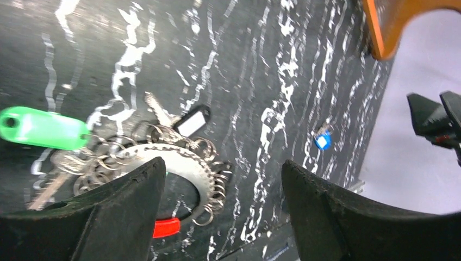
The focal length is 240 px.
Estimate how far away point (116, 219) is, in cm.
8.2
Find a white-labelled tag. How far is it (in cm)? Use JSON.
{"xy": [193, 120], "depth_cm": 23.0}
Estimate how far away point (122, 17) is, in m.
0.164
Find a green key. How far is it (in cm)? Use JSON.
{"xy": [41, 129], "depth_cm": 13.8}
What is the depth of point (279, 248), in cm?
47.0
